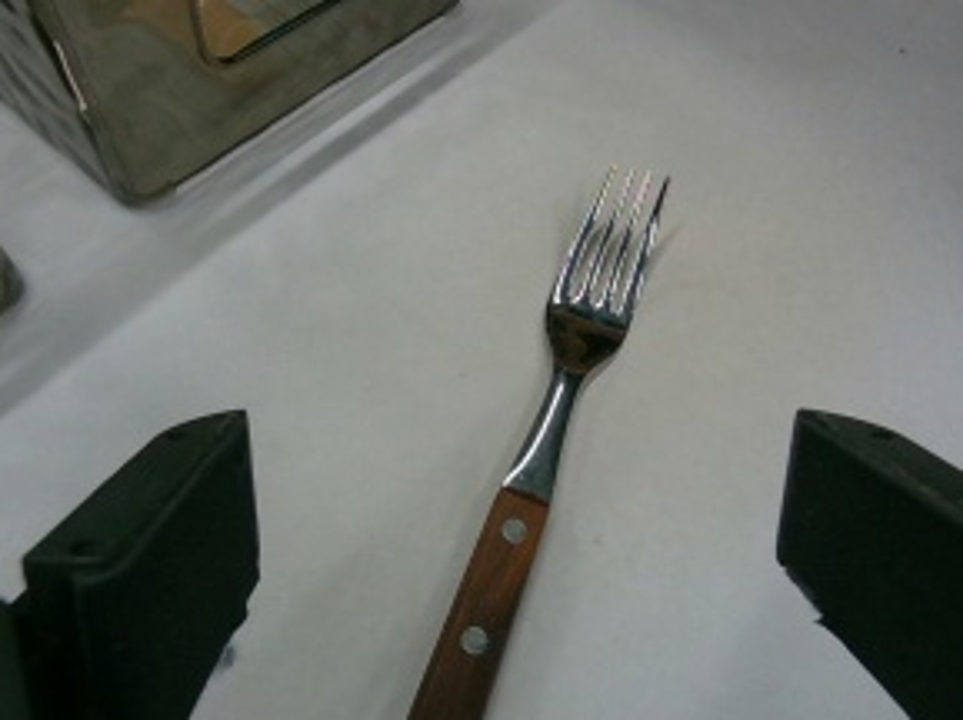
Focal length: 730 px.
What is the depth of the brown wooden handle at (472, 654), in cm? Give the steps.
Physical size ≈ 1.4 cm
Edges: (436, 641), (499, 665)
Size in the image = sqrt((499 - 436)^2 + (665 - 641)^2) = 67 px
Depth = focal length * physical size / size in the image = 730 * 1.4 / 67 = 15.3 cm
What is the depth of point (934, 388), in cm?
21.1
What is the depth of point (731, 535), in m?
0.184
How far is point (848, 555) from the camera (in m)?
0.086
